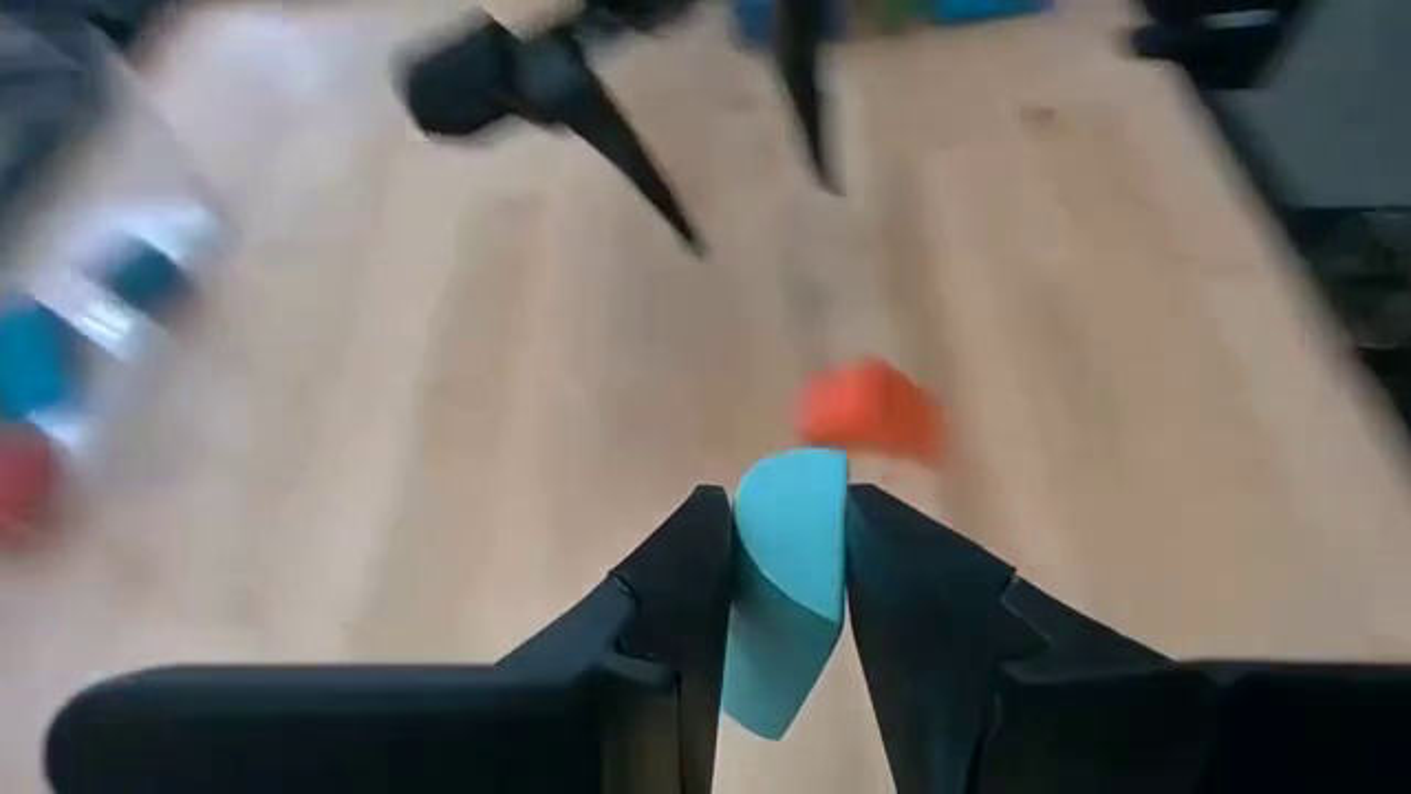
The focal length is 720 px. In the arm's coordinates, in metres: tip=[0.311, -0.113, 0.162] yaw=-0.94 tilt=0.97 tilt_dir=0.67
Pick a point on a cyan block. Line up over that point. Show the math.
Cyan block: pixel (783, 576)
Where the gripper would land: (777, 530)
Gap right in the picture ≈ 0.000 m
Gap up in the picture ≈ -0.011 m
Picture right, in the arm's axes = (cos(yaw), sin(yaw)) = (cos(-0.94), sin(-0.94)) = (0.590, -0.808)
Picture up, in the arm's axes = (-sin(yaw), cos(yaw)) = (0.808, 0.590)
Move = gap right × picture right + gap up × picture up = 0.000 × (0.590, -0.808) + (-0.011) × (0.808, 0.590) = (-0.009, -0.006) m
Goal = tip + move = (0.311, -0.113) + (-0.009, -0.006) = (0.302, -0.119) m
Distance to move = √((-0.009)² + (-0.006)²) = 0.011 m
Lined up to begin with (within 0.02 m)? 0.011 < 0.02, so yes
